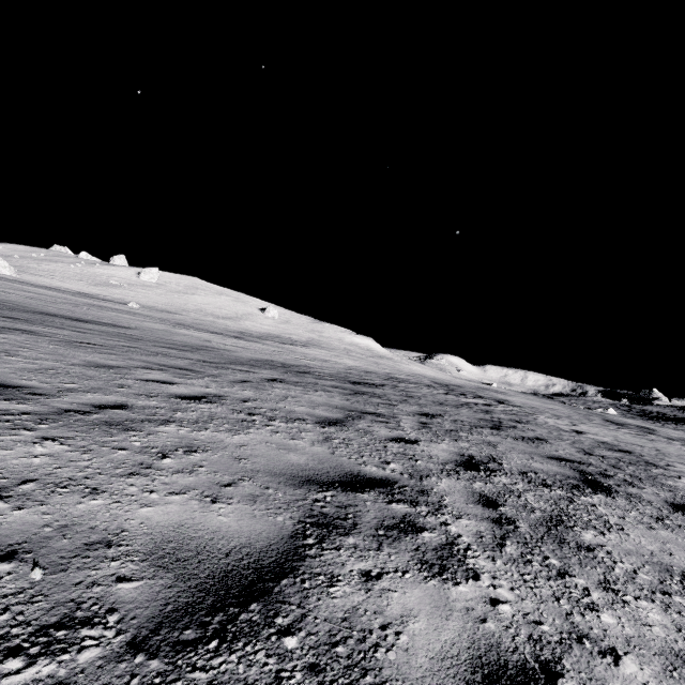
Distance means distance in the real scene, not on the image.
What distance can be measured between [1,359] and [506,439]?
30.6 feet

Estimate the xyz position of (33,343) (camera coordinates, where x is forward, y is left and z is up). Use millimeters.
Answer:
(6754, 6089, -11)

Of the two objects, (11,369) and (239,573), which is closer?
(239,573)

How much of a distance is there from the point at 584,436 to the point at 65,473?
604 inches

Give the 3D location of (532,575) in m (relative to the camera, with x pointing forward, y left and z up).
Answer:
(2.22, -1.23, -1.51)

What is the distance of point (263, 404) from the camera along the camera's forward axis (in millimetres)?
5809

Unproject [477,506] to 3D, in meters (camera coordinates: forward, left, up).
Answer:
(3.24, -1.28, -1.56)

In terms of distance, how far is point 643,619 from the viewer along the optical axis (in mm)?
2008

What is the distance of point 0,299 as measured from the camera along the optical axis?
1612 cm

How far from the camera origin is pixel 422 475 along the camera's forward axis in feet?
12.5

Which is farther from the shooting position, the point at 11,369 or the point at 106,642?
the point at 11,369

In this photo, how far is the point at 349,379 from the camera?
15016mm

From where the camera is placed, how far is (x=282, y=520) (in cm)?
221

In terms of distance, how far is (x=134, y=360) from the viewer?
739 centimetres

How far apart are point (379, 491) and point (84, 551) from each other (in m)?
2.17

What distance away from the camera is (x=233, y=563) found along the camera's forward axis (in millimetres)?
1702

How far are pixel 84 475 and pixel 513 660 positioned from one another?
2560 mm

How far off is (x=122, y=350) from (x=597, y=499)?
983 cm

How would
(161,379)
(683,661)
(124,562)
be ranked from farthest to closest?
(161,379)
(683,661)
(124,562)

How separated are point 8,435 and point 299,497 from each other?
2.19 m

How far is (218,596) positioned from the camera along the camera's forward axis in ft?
4.83

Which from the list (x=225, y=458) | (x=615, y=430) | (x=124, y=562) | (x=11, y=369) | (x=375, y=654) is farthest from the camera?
(x=615, y=430)

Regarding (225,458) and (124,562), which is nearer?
(124,562)
